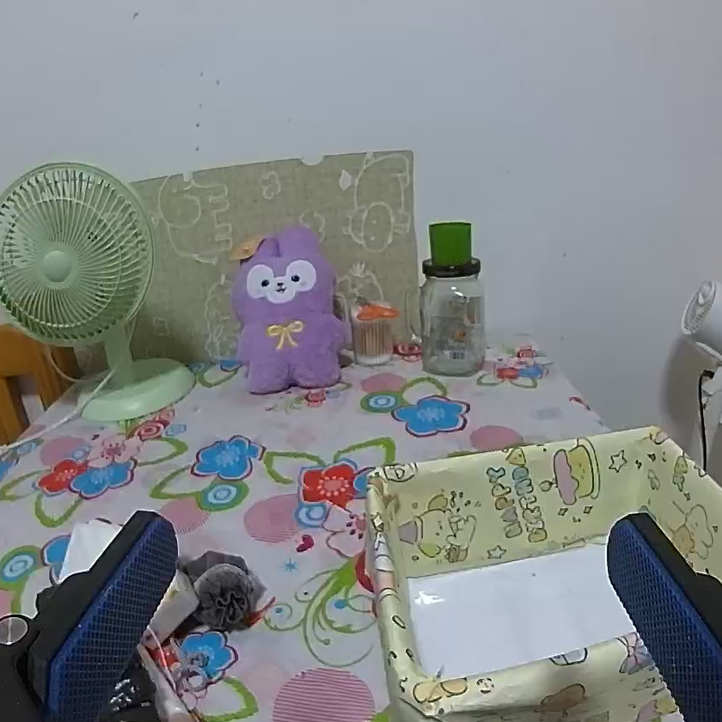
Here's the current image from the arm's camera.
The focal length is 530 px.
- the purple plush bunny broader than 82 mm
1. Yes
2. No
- 1
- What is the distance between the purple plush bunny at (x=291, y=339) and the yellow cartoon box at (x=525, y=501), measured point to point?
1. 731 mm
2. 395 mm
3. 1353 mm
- 2
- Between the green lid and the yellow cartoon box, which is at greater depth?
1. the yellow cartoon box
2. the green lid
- 2
